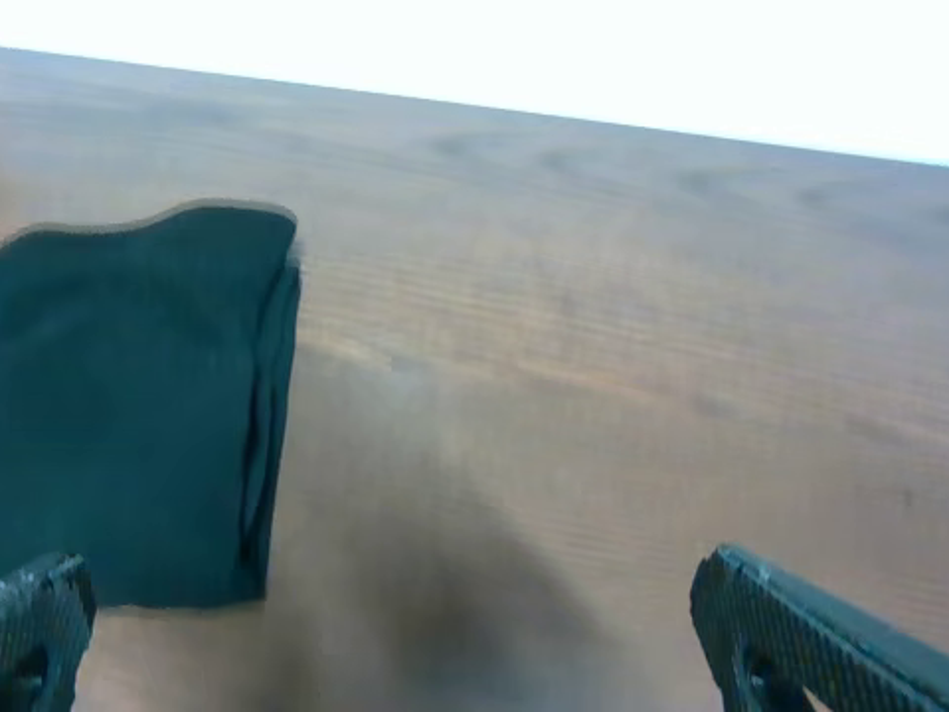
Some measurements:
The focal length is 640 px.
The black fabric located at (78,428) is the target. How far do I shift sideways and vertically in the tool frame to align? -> left: 12.3 cm, down: 6.2 cm
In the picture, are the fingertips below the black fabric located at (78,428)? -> yes
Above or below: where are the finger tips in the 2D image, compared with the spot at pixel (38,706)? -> above
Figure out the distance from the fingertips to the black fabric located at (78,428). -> 19.6 cm
